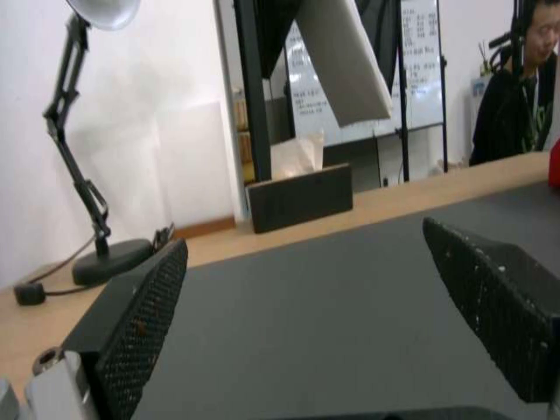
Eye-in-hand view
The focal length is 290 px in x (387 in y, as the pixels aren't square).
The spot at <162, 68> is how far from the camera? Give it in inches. 27.4
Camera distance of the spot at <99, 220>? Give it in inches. 21.7
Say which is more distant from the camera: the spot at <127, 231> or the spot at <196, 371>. spot at <127, 231>
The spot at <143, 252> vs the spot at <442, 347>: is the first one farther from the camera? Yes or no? yes
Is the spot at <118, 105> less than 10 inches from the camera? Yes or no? no
